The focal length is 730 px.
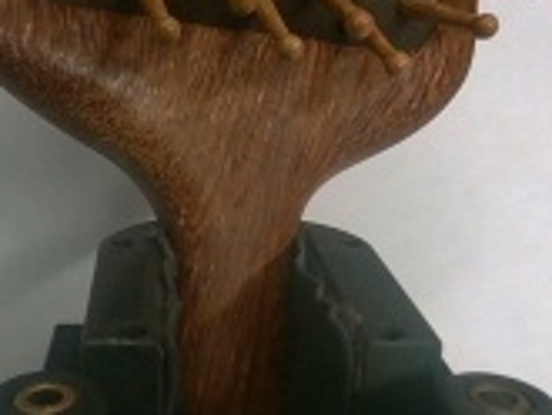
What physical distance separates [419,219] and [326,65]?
10.1 centimetres

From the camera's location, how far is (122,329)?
0.070 m

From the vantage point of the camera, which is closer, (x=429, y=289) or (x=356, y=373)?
(x=356, y=373)

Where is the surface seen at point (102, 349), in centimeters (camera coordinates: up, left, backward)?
(-1.4, 1.7, -6.8)

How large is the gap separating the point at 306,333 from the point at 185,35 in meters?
0.035

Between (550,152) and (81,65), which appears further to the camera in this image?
(550,152)

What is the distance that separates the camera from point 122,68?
77mm

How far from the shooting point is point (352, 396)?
73mm

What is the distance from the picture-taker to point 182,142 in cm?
8.0

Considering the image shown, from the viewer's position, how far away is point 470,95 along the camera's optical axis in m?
0.197

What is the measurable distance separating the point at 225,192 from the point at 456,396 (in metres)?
0.032

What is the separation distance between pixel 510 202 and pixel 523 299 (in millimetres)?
24

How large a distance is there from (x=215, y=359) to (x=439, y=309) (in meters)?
0.101

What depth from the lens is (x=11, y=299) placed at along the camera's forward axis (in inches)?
5.81

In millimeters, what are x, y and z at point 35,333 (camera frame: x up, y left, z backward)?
(-26, 51, -147)

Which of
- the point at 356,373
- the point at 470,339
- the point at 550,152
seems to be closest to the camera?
the point at 356,373

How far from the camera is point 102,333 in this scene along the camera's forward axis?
69mm

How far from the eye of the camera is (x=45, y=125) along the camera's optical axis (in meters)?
0.163

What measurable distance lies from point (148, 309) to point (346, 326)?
20 millimetres

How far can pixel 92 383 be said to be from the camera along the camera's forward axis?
0.068 m

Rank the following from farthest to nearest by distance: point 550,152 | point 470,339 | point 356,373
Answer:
point 550,152 → point 470,339 → point 356,373

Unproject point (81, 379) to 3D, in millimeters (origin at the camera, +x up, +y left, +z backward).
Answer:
(-17, 19, -68)
